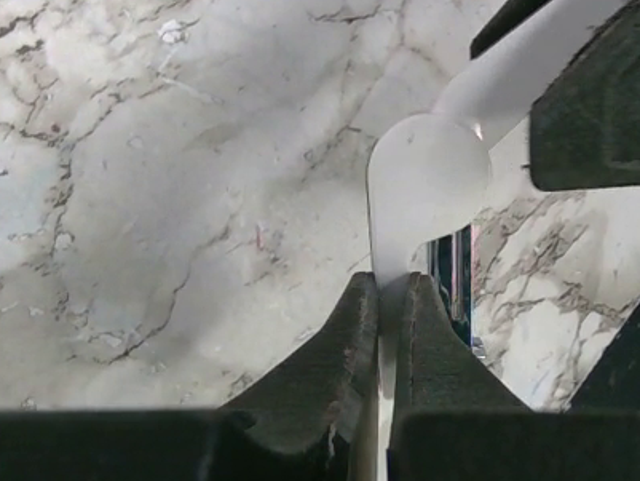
Give the 3D distance separating the surface at 138,312 and the surface at 173,3. (in metres) Round it. Digits only. 0.09
Say the depth of the surface at 382,280. (in metres) Round it. Digits only. 0.15
How far away from the viewer does the surface at 612,282 sit (metres)? Round it. Digits only. 0.32
Need depth of the surface at 254,69 from the camera. (in metres) Round it. Digits only. 0.22
